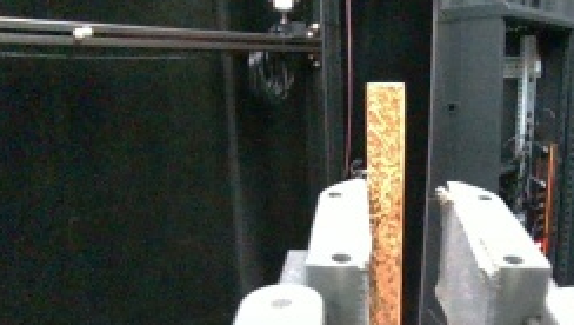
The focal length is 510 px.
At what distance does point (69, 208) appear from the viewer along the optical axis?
1.099m

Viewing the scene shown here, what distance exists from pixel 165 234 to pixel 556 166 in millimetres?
1399

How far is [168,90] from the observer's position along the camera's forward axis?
121.9 cm

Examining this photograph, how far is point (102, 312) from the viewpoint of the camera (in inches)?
45.50

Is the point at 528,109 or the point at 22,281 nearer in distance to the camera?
the point at 22,281

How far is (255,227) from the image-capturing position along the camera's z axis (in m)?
1.417

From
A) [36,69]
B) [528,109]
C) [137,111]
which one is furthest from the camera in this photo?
[528,109]

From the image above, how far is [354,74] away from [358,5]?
0.181 metres

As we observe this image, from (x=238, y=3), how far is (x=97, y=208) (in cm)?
59.0

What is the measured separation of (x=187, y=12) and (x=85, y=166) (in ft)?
1.357

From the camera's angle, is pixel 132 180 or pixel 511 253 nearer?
pixel 511 253

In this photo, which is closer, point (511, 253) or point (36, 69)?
point (511, 253)

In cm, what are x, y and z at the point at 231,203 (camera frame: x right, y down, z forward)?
(-13.8, 10.9, 136.2)

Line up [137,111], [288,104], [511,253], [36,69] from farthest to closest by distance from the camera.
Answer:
[288,104], [137,111], [36,69], [511,253]

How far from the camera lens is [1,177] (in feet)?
3.338

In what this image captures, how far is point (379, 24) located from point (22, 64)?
32.67 inches

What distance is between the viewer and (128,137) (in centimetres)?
116.8

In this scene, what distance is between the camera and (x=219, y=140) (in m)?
1.327

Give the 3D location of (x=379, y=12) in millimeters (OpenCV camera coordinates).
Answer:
(251, -396, 1376)

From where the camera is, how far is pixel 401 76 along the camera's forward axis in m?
1.364

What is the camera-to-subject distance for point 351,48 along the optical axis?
1.449 meters

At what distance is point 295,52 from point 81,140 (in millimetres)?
586

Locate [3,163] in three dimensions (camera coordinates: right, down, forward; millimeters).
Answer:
(-509, 6, 1018)
